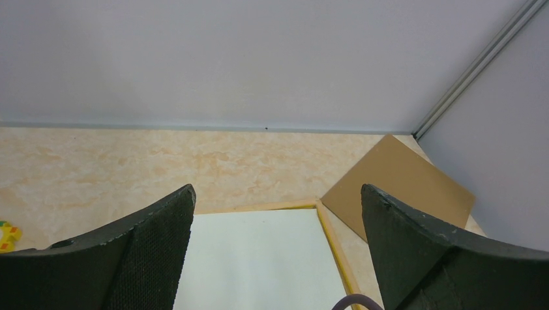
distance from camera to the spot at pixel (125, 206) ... 50.2 centimetres.
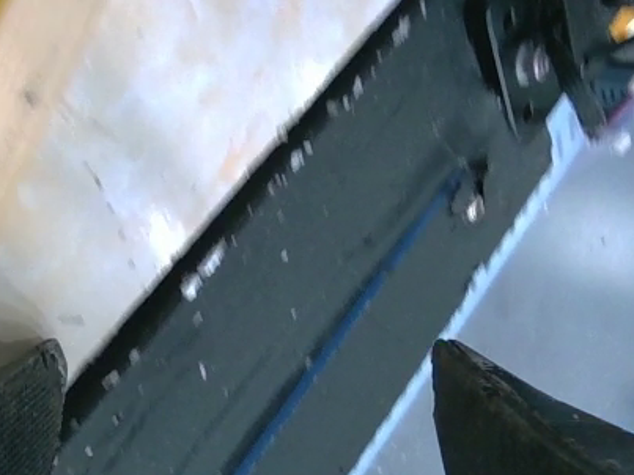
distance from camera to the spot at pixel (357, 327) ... 22.7 centimetres.
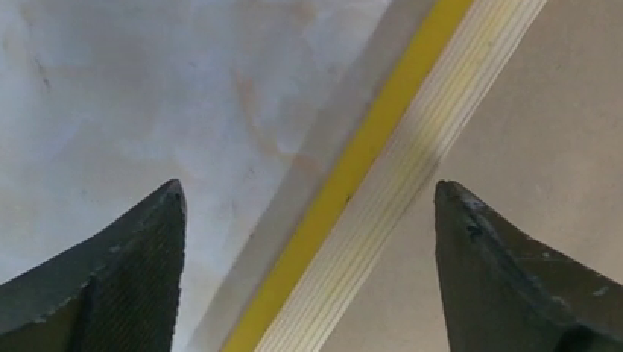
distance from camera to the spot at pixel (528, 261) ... 9.9 centimetres.
